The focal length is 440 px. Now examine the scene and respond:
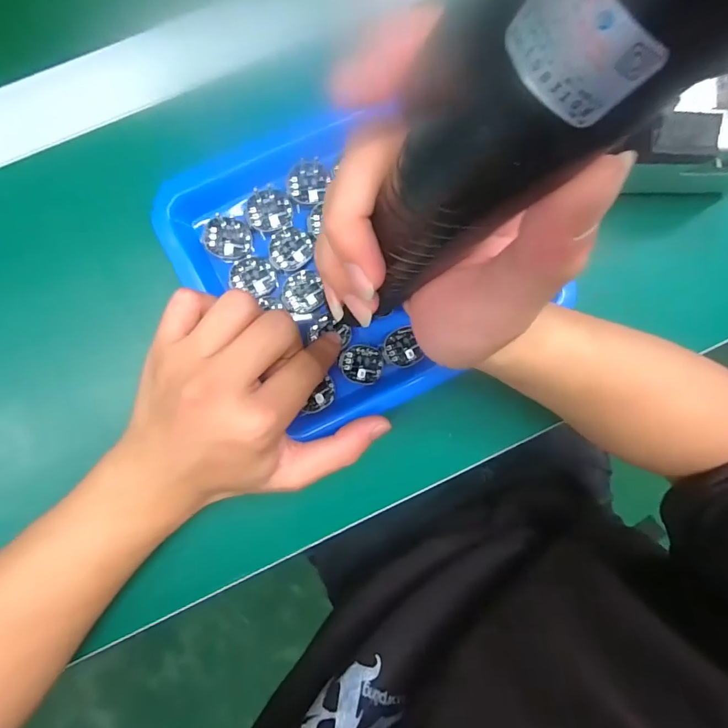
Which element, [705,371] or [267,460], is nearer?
[267,460]

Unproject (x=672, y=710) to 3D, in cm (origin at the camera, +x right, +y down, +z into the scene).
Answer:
(13.2, 14.8, 18.8)

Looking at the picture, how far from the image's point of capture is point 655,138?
0.725 ft

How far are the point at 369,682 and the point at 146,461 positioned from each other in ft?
0.60

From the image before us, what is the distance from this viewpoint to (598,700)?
20.4 centimetres

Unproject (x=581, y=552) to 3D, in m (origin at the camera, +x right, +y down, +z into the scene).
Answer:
(0.169, 0.147, 0.344)

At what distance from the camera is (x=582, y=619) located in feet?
0.83

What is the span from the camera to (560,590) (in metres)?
0.29

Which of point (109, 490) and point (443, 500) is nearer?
point (109, 490)

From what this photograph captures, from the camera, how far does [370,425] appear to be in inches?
9.61

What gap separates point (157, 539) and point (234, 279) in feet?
0.52

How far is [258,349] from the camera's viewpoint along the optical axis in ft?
0.67

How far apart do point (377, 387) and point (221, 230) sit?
0.14 metres

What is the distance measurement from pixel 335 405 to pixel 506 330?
0.16m

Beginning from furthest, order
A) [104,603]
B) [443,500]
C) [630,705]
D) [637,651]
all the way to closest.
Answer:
[443,500]
[104,603]
[637,651]
[630,705]

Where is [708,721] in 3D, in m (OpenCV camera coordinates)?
(0.141, 0.146, 0.180)

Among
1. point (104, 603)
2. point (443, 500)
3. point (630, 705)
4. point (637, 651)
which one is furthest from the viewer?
point (443, 500)

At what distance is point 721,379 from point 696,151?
0.13 metres

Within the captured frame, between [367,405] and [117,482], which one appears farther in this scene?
[367,405]

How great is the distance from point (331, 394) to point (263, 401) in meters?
0.08

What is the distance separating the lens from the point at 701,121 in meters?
0.22

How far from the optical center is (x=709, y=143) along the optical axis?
22.7 cm

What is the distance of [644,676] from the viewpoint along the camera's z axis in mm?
205
